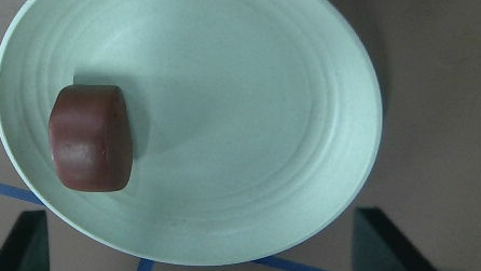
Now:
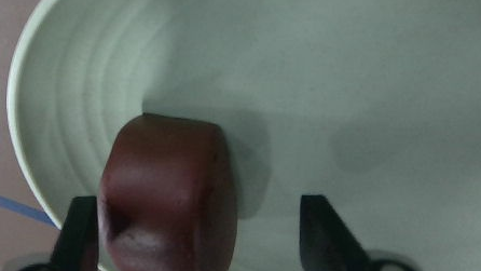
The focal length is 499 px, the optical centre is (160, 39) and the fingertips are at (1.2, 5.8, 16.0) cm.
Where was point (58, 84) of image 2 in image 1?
[23, 66]
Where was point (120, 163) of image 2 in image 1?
[61, 107]
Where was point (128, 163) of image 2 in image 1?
[66, 106]
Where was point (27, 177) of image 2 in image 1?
[0, 131]
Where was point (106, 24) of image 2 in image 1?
[54, 24]
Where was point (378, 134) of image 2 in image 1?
[204, 83]
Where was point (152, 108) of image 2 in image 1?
[79, 80]
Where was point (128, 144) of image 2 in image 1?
[66, 96]
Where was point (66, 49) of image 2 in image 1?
[30, 40]
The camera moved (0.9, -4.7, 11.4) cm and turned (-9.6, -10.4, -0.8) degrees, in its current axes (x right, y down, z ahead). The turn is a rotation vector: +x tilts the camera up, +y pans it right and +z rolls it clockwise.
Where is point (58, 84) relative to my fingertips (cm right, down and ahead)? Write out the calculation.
In image 1: (23, 66)
Lens distortion: small
Corrected for the turn = (23, 66) rotated by (9.6, 10.4, 0.8) degrees = (117, -19)
Disparity in y = -19 - 84 = -103 px
Pixels from centre = -19 - 39 = -58 px
Depth = (focal length * move down - pixels from centre * move ahead) / disparity = (499 * (-4.7) - (-58) * 11.4) / (-103) = (-2345.3 - (-661.2)) / (-103) = -1684.1 / (-103) = 16.4 cm
Right of the camera = (x - centre x) * depth / focal length = (58 - 160) * 16.4 / 499 = -3.4 cm
Down from the camera = (y - centre y) * depth / focal length = (84 - 39) * 16.4 / 499 = 1.5 cm
From the fingertips = (right, down, depth) - fingertips = (-3.4, 1.5, 16.4) - (1.2, 5.8, 16.0) = (-4.6, -4.3, 0.4) cm
If I closed now, would that point be between the fingertips? no
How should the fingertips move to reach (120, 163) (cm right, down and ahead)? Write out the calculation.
In image 1: (61, 107)
Lens distortion: small
Corrected for the turn = (61, 107) rotated by (9.6, 10.4, 0.8) degrees = (153, 22)
Disparity in y = 22 - 163 = -141 px
Pixels from centre = 22 - 39 = -17 px
Depth = (focal length * move down - pixels from centre * move ahead) / disparity = (499 * (-4.7) - (-17) * 11.4) / (-141) = (-2345.3 - (-193.8)) / (-141) = -2151.5 / (-141) = 15.3 cm
Right of the camera = (x - centre x) * depth / focal length = (120 - 160) * 15.3 / 499 = -1.2 cm
Down from the camera = (y - centre y) * depth / focal length = (163 - 39) * 15.3 / 499 = 3.8 cm
From the fingertips = (right, down, depth) - fingertips = (-1.2, 3.8, 15.3) - (1.2, 5.8, 16.0) = (-2.4, -2.0, -0.7) cm
If I closed now, would that point be between the fingertips? no
